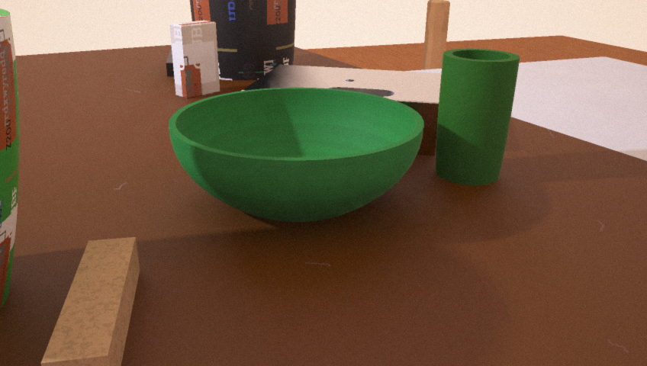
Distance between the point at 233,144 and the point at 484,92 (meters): 0.125 m
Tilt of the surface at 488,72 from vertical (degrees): 0°
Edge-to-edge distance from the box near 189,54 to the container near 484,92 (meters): 0.210 m
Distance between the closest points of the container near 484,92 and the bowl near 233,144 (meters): 0.017 m
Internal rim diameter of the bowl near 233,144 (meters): 0.106 m
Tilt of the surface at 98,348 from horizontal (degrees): 0°
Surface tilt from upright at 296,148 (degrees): 50°
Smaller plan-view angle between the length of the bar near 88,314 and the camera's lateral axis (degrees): 79°
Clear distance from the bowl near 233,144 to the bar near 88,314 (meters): 0.036 m
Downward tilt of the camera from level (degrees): 23°
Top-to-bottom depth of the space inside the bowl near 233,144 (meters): 0.032 m
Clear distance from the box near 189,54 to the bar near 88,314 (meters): 0.243 m
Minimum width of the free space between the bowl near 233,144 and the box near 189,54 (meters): 0.137 m
